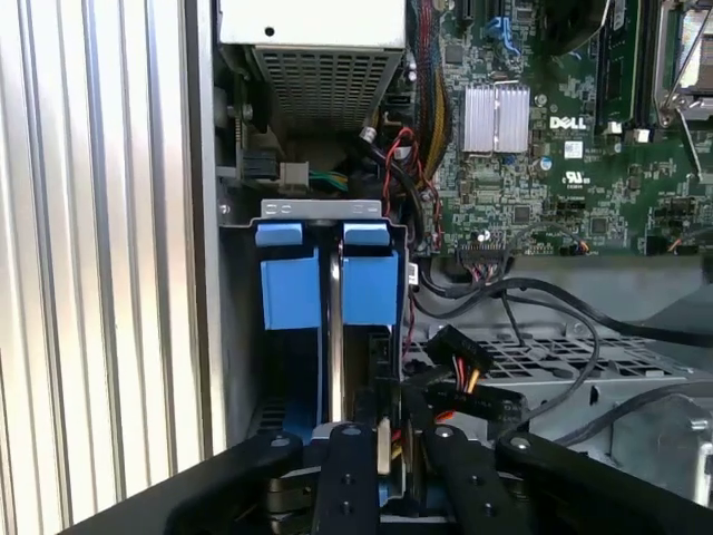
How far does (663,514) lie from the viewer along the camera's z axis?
0.08 metres

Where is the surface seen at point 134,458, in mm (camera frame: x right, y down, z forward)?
(-172, 143, 336)

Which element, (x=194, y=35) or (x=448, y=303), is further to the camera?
(x=448, y=303)

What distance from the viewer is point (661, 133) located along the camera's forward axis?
0.31 meters

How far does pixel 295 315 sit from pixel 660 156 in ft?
0.97

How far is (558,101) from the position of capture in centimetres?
29.8

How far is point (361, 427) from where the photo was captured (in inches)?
4.62

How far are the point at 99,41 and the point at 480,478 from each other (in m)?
0.35

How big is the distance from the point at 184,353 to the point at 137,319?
42 mm

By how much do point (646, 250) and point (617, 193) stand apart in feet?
0.16

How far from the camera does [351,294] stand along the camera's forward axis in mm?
166

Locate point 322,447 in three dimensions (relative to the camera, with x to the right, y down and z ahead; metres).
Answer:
(-0.009, 0.045, 0.114)

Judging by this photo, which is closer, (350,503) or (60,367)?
(350,503)

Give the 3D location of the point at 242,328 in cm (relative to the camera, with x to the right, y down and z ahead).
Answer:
(-5.3, 2.5, 20.2)

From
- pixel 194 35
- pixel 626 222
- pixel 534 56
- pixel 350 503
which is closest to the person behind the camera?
pixel 350 503

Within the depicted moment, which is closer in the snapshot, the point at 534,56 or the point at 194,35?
the point at 194,35

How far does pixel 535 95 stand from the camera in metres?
0.30

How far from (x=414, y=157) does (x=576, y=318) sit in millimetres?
181

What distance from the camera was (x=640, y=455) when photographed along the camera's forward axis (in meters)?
0.22

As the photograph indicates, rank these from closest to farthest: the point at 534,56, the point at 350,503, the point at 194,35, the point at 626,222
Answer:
the point at 350,503 → the point at 194,35 → the point at 534,56 → the point at 626,222

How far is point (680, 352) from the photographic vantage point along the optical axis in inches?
10.22

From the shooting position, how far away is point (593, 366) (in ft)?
0.78

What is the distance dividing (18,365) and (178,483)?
0.31 m
